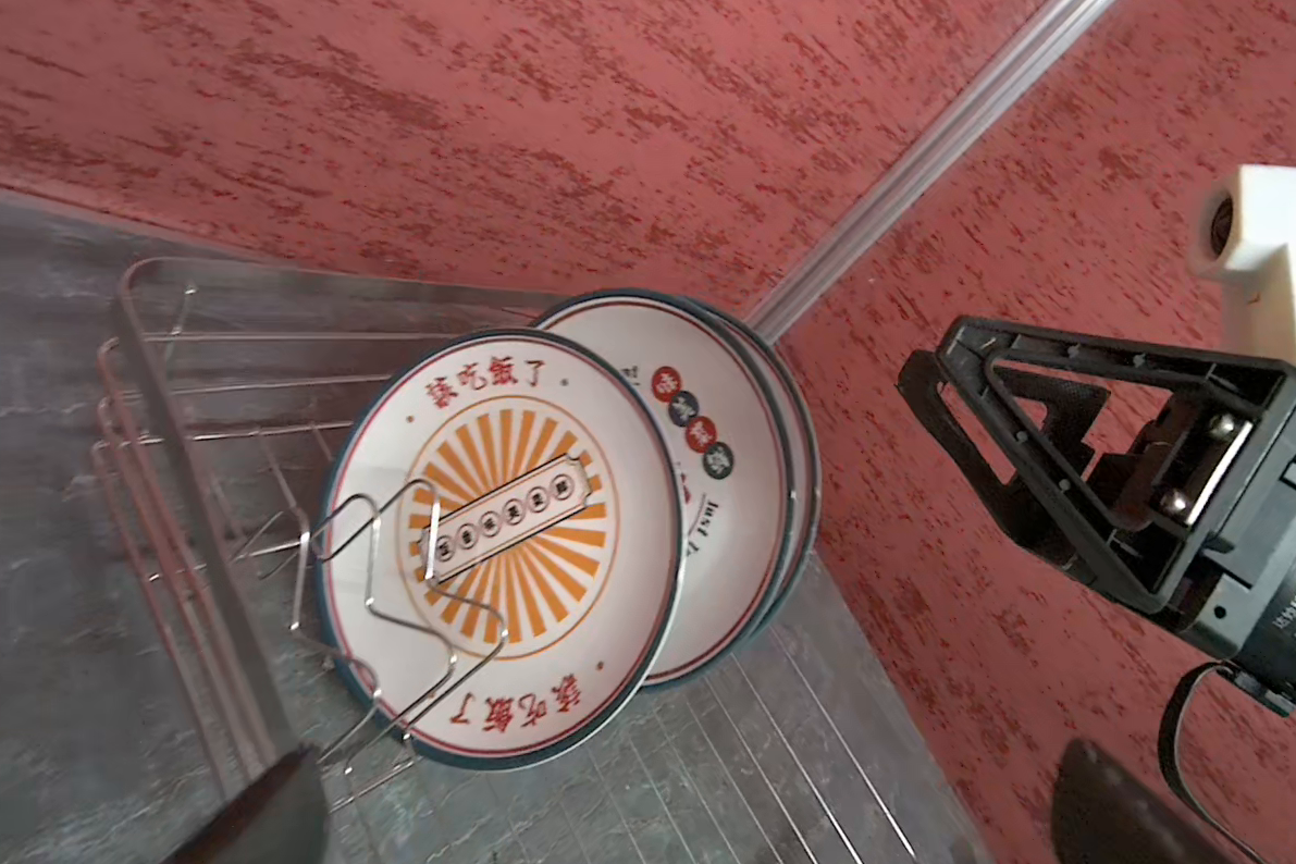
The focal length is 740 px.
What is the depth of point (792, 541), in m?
0.37
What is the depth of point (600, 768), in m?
0.41
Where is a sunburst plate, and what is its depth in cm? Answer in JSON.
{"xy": [500, 533], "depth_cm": 34.0}
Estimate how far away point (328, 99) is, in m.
0.45
